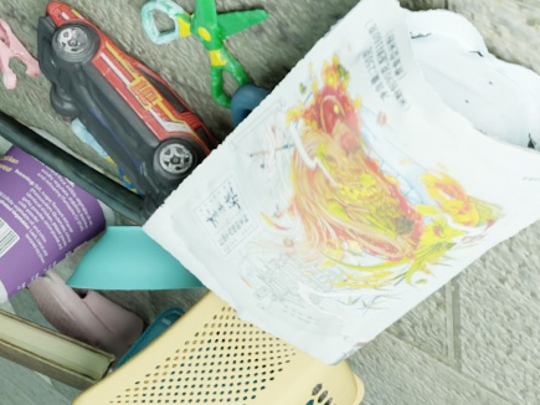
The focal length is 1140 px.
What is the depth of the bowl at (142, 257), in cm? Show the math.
Edges: (67, 280), (200, 281)
Actual size ≈ 10.6 cm
Apparent size = √((200 − 67)² + (281 − 280)²) = 133 px
Distance = focal length × actual size ÷ apparent size = 1140 × 10.6 ÷ 133 = 90.9 cm
